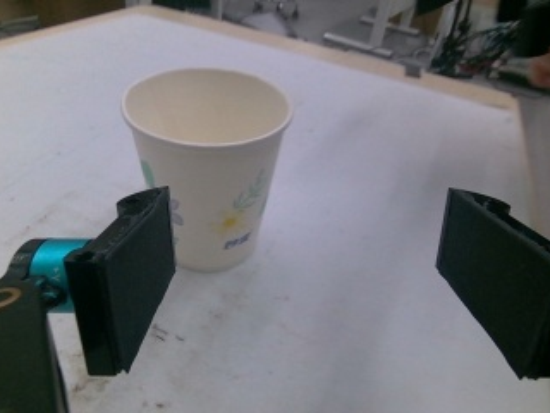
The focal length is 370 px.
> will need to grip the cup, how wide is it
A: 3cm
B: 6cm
B: 6cm
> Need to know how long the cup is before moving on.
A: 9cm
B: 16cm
A: 9cm
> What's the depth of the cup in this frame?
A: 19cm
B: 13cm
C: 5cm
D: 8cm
A: 19cm
